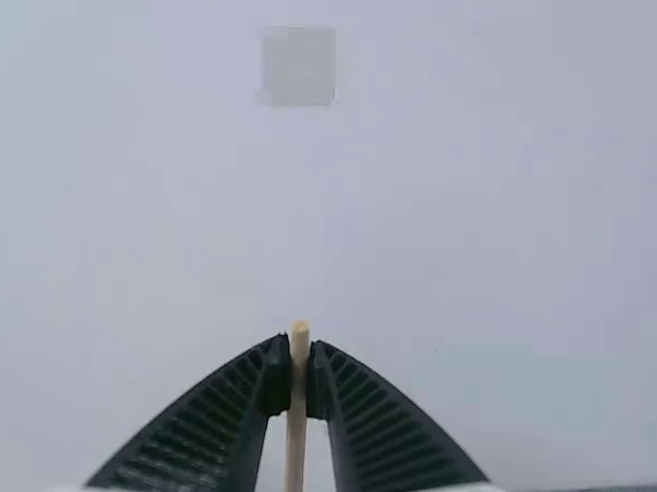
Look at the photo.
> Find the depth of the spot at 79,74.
377 millimetres.
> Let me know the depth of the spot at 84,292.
405 millimetres.
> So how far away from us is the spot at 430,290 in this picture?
405 millimetres.
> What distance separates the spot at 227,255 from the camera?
400 millimetres.
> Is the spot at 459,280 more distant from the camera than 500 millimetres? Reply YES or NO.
NO.
